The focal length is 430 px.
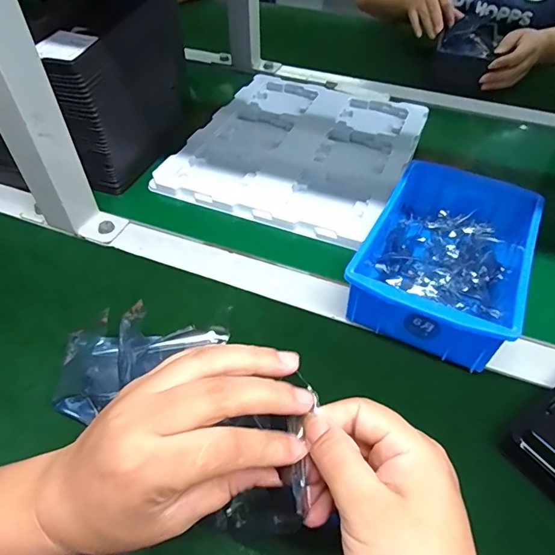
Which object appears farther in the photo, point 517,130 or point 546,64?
point 546,64

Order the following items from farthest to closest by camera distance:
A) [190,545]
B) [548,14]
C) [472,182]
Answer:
[548,14] → [472,182] → [190,545]

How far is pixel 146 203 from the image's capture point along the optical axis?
1.726ft

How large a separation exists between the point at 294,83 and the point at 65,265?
471 millimetres

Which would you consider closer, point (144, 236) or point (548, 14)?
point (144, 236)

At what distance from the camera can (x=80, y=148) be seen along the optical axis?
1.473ft

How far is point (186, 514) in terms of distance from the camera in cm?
19.9

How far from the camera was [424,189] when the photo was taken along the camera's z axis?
1.535 ft

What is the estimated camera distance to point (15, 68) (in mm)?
342

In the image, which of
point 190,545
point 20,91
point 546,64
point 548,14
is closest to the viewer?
point 190,545

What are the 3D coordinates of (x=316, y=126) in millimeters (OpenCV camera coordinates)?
(55, -213, 611)

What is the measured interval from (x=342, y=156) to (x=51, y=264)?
37.1 cm

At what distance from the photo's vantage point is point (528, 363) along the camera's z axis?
36.0 centimetres

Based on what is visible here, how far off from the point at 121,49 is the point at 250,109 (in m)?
0.25

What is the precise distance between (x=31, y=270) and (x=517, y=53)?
2.427 ft

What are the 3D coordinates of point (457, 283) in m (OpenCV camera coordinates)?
(0.166, 0.006, 0.398)

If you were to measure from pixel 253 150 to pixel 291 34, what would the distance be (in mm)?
455

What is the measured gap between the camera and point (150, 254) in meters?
0.45

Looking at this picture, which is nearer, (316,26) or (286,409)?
(286,409)

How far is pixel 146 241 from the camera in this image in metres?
0.46

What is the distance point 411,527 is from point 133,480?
11.4 centimetres

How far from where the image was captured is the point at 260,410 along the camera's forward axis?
0.640ft

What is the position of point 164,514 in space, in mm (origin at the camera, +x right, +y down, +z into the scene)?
(-50, 105, 192)
